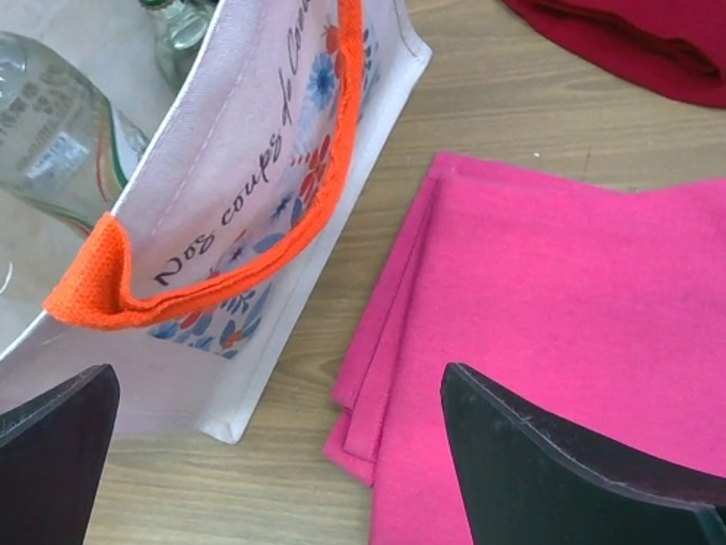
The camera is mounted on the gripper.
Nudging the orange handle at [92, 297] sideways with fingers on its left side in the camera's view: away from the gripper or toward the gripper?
Toward the gripper
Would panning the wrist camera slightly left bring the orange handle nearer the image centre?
Yes
